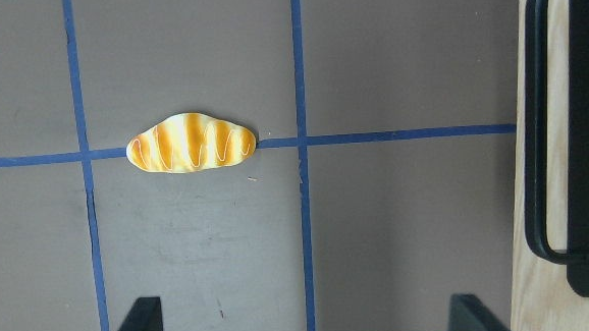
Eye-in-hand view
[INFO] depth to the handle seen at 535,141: 12.4 inches
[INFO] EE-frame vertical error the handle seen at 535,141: 1.5 inches up
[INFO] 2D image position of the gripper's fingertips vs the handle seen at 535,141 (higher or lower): lower
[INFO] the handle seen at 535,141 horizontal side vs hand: right
